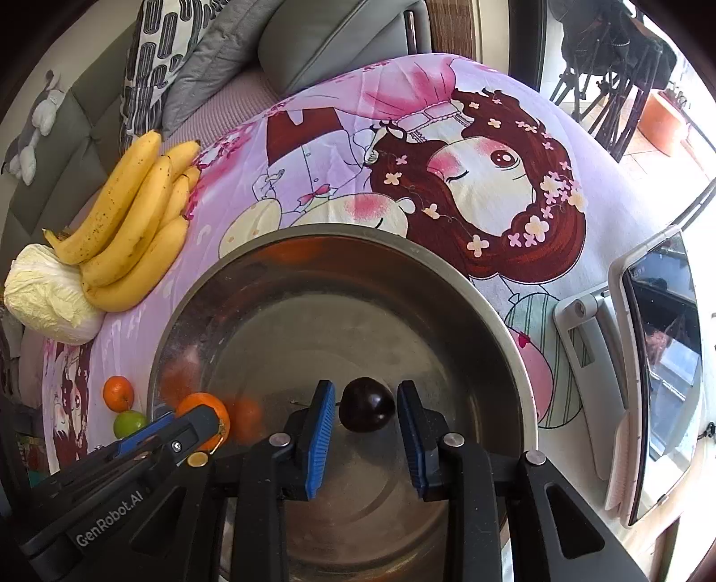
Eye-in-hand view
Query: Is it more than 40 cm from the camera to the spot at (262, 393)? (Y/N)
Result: N
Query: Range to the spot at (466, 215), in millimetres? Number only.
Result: 151
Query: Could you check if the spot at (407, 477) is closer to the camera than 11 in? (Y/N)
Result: Y
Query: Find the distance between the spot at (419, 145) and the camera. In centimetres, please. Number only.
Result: 17.8
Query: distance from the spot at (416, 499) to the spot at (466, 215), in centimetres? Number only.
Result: 16.5
